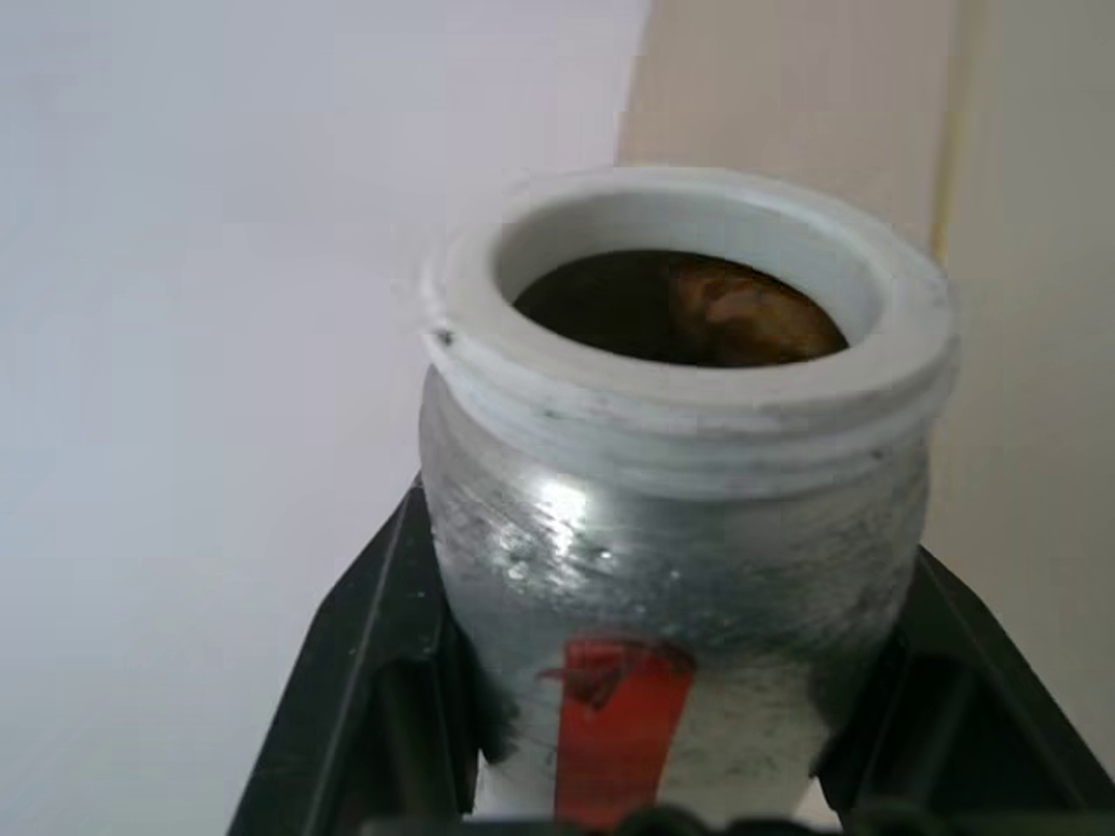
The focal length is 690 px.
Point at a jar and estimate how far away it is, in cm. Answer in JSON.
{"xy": [675, 547], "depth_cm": 5.2}
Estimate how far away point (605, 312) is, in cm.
6.8
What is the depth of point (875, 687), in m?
0.064
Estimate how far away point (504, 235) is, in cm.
5.9
